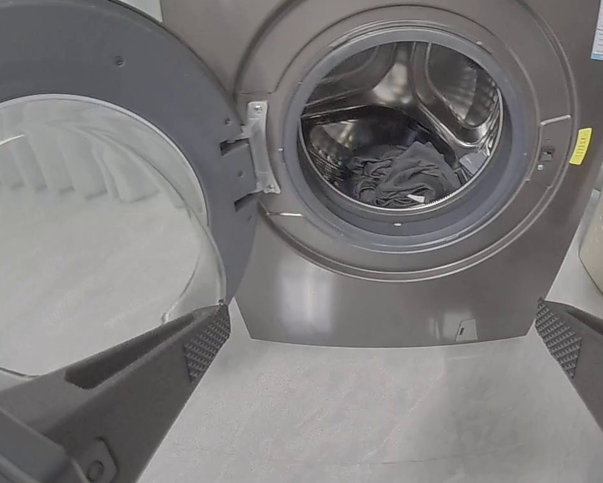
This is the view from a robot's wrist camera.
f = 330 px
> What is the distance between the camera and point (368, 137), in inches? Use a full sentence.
Point (368, 137) sits 27 inches from the camera.
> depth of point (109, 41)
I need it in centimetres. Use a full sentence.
Point (109, 41) is at a depth of 22 centimetres.
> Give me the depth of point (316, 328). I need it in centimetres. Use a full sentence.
From the lens, point (316, 328) is about 66 centimetres away.
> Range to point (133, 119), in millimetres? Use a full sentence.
Along the camera's viewing axis, point (133, 119) is 274 millimetres out.
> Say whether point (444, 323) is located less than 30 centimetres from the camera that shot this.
No.
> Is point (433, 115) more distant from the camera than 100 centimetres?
No.
